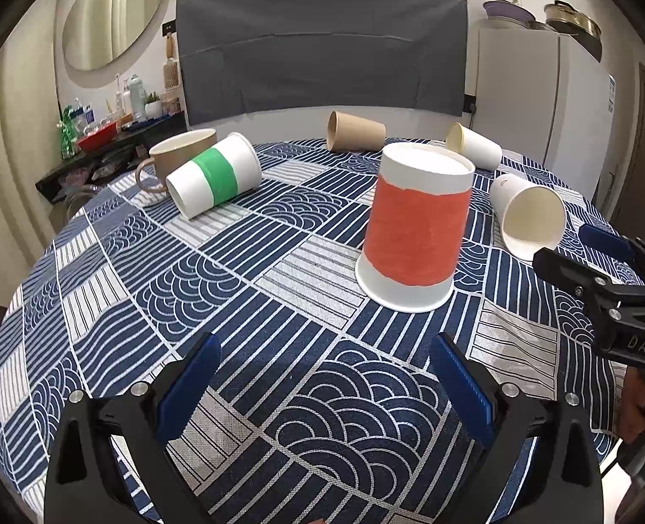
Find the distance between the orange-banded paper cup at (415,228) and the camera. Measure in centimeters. Looks like 12.9 centimeters.
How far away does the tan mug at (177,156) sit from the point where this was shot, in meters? That's 0.263 meters.
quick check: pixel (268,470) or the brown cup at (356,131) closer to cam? I'd say pixel (268,470).
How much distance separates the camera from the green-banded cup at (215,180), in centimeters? 23.6 centimeters, roughly.
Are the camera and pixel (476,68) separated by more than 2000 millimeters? no
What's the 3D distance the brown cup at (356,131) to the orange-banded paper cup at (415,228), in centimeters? It comes to 30.5 centimeters.
